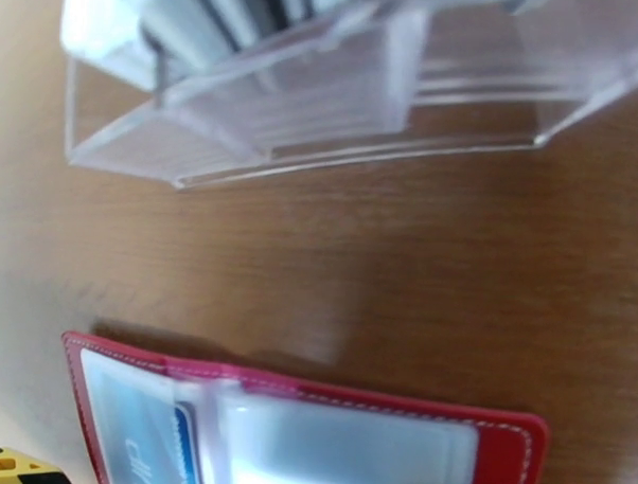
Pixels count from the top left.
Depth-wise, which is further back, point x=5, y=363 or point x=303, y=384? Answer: point x=5, y=363
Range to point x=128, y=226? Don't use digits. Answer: thirteen centimetres
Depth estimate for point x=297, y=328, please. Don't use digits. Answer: eleven centimetres
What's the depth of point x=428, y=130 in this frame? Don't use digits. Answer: nine centimetres
